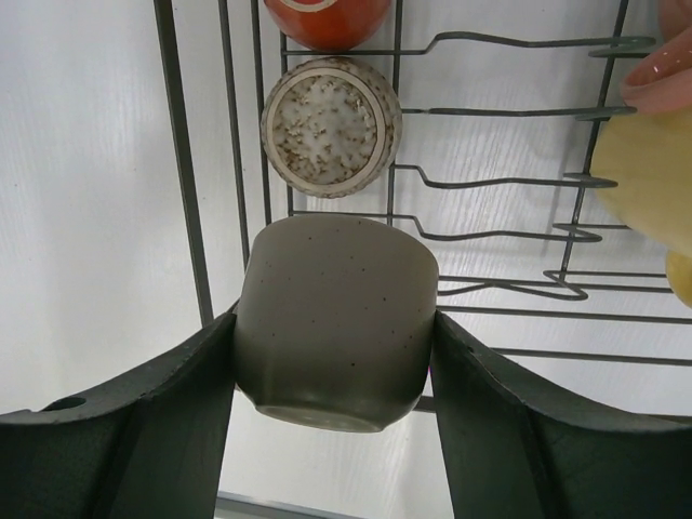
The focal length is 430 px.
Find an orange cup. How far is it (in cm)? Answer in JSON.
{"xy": [329, 16], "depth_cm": 17.7}
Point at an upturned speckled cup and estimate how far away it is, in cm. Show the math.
Position in the image: (332, 127)
Edge pixels: (307, 61), (356, 192)
Apparent span = √((356 − 307)² + (192 − 61)²) = 140 px
True span ≈ 6.5 cm
Depth = focal length × true span ÷ apparent span = 430 × 6.5 ÷ 140 = 20.0 cm
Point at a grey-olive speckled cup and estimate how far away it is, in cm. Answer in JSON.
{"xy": [336, 297], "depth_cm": 11.3}
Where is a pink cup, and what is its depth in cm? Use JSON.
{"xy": [666, 78], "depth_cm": 16.7}
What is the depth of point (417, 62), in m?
0.24
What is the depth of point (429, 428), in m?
0.36
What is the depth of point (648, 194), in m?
0.19
